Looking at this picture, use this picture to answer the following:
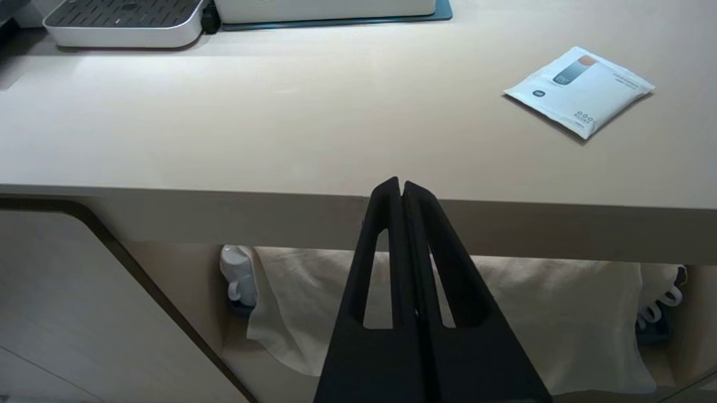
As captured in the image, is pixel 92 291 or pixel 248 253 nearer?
pixel 92 291

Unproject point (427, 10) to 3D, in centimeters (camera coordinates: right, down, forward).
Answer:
(8.7, -24.1, 56.1)

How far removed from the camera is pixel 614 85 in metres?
0.457

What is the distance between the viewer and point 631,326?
69.5 centimetres

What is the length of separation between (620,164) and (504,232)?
0.397ft

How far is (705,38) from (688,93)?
4.70 inches

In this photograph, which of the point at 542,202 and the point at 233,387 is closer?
the point at 542,202

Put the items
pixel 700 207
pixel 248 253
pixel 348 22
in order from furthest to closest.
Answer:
1. pixel 248 253
2. pixel 348 22
3. pixel 700 207

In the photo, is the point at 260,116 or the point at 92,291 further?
the point at 92,291

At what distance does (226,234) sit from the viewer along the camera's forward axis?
18.01 inches

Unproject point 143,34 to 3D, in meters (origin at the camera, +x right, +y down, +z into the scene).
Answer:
(-0.261, -0.202, 0.539)

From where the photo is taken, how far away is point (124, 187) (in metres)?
0.412

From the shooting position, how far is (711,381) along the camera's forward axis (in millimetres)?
734

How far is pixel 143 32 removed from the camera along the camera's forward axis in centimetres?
53.8

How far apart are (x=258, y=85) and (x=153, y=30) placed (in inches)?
6.24

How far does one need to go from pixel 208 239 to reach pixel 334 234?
142mm

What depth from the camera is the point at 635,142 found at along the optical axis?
0.416 metres

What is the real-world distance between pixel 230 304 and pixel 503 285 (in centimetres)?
48.7

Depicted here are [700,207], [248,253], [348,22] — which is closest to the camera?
[700,207]

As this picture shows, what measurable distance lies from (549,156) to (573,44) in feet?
0.647

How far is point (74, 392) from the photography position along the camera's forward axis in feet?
3.470

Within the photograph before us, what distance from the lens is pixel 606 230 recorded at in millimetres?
396

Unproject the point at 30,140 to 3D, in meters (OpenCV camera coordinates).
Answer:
(-0.341, -0.063, 0.460)
